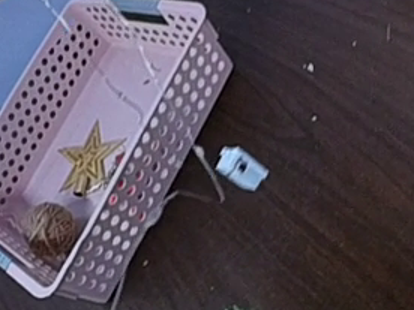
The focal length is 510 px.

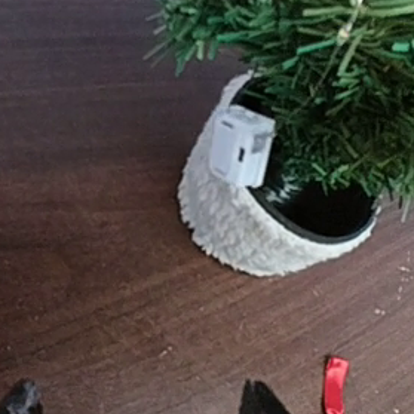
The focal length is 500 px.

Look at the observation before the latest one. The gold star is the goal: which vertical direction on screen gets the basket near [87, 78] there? Down.
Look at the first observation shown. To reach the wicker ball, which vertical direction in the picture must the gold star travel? Down.
